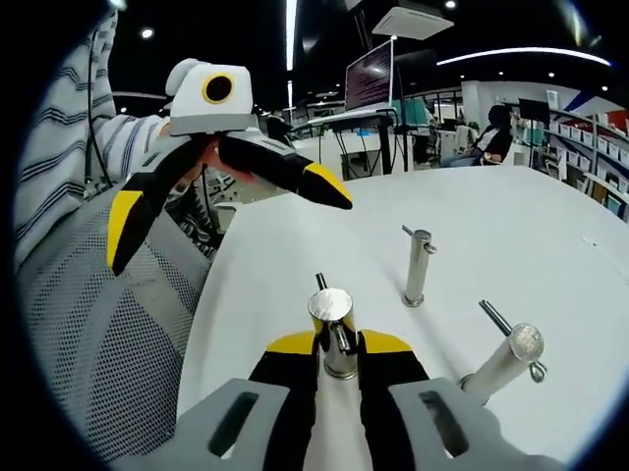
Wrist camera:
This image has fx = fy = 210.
Q1. Estimate depth: point x=243, y=280.
A1. ~0.214 meters

Q2. Not the pixel distance, the real one: how far is point x=320, y=398 from point x=413, y=220?
A2. ~0.250 meters

Q3. If you measured straight from point x=333, y=280 to point x=504, y=262 with a ruler, what would you get?
A3. ~0.191 meters

